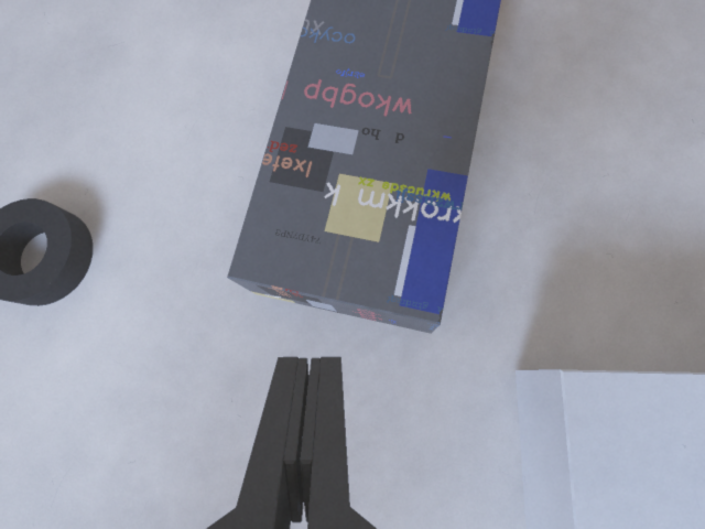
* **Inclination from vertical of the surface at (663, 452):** 90 degrees
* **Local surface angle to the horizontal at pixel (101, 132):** 0 degrees
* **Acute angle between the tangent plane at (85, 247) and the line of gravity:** 0 degrees
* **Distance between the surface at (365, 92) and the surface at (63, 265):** 19 cm
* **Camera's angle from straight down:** 15 degrees
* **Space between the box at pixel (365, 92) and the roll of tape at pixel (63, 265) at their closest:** 11 cm
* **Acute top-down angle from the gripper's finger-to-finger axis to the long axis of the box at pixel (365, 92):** 76 degrees
